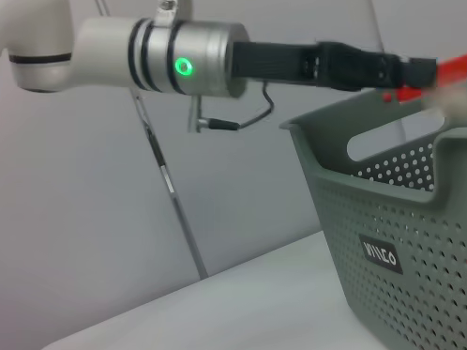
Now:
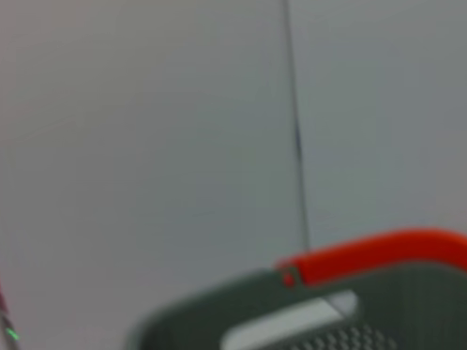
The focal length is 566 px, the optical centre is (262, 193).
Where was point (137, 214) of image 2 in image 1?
[265, 126]
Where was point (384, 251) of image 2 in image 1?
[456, 69]
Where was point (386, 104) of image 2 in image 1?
[452, 15]
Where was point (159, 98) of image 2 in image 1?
[271, 31]
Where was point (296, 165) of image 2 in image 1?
hidden
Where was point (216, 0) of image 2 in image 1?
out of view
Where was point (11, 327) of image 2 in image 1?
[186, 222]
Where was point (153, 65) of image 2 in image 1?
[263, 6]
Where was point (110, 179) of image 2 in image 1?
[243, 99]
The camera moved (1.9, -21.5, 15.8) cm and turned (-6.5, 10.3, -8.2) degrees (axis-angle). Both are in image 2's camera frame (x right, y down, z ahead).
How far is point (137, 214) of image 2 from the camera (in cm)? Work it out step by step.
Same point in image 1: (265, 126)
Lens distortion: small
Corrected for the turn = (265, 126) rotated by (6.5, -10.3, 8.2) degrees = (176, 52)
Parallax in y = 52 - 214 = -162 px
Pixels from centre = 52 - 193 = -141 px
Depth = (focal length * move down - pixels from centre * move ahead) / parallax = (566 * (-21.5) - (-141) * 15.8) / (-162) = (-12169 - (-2227.8)) / (-162) = -9941.2 / (-162) = 61.4 cm
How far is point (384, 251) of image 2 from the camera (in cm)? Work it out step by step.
Same point in image 1: (456, 69)
Lens distortion: small
Corrected for the turn = (456, 69) rotated by (6.5, -10.3, 8.2) degrees = (372, 29)
Parallax in y = 29 - 251 = -222 px
Pixels from centre = 29 - 193 = -164 px
Depth = (focal length * move down - pixels from centre * move ahead) / parallax = (566 * (-21.5) - (-164) * 15.8) / (-222) = (-12169 - (-2591.2)) / (-222) = -9577.8 / (-222) = 43.1 cm
